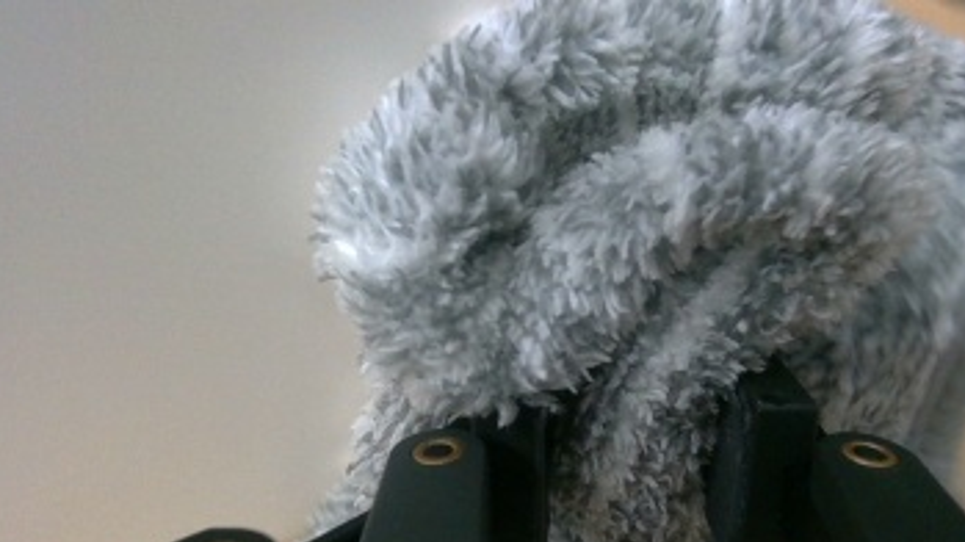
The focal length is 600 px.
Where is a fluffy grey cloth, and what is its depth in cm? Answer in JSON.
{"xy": [651, 197], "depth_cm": 7.4}
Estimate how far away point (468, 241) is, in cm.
7.6
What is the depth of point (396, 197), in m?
0.07
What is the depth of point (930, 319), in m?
0.09
